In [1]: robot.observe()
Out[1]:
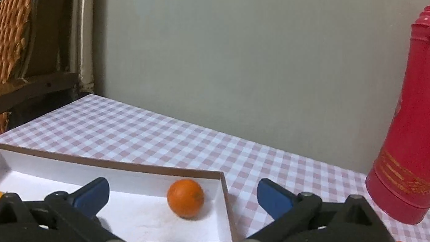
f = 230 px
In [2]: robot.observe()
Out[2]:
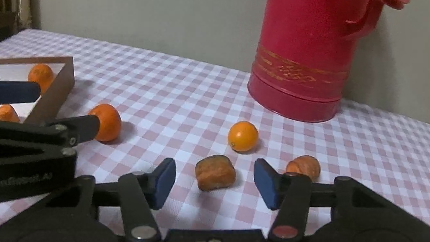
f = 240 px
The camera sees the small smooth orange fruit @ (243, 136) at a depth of twenty-four centimetres.
